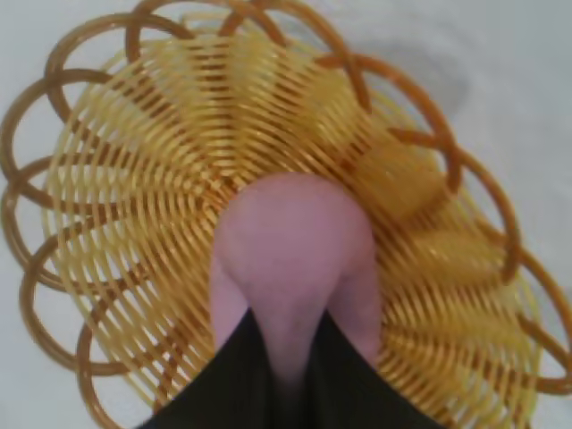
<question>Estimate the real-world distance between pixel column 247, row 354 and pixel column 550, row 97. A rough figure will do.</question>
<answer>11cm</answer>
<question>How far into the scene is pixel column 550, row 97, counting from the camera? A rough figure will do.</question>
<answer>13cm</answer>
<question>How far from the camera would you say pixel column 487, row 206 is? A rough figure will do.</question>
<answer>14cm</answer>
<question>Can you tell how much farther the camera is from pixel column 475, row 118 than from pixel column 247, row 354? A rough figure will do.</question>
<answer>5cm</answer>
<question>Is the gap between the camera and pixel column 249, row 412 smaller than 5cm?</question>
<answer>no</answer>
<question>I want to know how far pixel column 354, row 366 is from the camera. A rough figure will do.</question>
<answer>8cm</answer>
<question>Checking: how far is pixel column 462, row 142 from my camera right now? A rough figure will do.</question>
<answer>14cm</answer>
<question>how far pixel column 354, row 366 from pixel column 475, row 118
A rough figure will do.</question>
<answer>9cm</answer>
